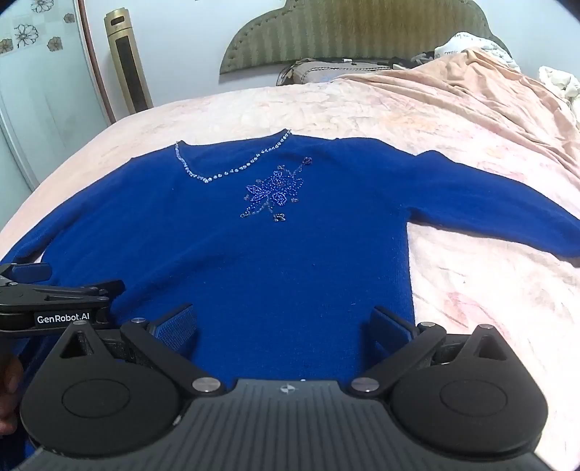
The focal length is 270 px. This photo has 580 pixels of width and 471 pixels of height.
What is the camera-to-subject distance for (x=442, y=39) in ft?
3.696

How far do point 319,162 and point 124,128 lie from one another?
617mm

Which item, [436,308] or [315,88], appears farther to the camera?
[315,88]

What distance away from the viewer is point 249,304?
0.601 ft

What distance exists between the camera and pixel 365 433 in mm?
42

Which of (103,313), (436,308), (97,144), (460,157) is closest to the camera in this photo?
(103,313)

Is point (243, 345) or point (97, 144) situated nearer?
point (243, 345)

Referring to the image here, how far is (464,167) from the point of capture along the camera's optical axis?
0.897ft

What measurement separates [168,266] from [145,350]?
0.160 m

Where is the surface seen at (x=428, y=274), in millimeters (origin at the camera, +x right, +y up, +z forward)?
(105, -23, 184)

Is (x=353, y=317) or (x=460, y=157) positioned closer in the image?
(x=353, y=317)

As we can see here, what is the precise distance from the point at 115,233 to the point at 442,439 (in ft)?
1.046

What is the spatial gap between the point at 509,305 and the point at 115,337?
238mm

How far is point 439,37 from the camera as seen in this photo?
1118mm

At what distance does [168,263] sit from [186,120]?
1.464 ft

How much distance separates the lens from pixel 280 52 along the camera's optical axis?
118.8 centimetres

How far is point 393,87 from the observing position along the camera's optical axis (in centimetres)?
52.4

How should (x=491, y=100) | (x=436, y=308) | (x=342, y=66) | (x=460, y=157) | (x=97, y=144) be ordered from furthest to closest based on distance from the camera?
(x=342, y=66) > (x=97, y=144) > (x=491, y=100) > (x=460, y=157) > (x=436, y=308)

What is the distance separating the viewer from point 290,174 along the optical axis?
29.6 centimetres

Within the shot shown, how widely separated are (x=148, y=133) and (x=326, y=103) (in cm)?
38.9

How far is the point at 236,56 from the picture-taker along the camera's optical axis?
3.867ft

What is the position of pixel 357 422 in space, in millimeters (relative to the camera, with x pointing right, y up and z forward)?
(14, -36, 45)

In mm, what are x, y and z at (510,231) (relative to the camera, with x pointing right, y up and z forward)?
(213, 11, 195)
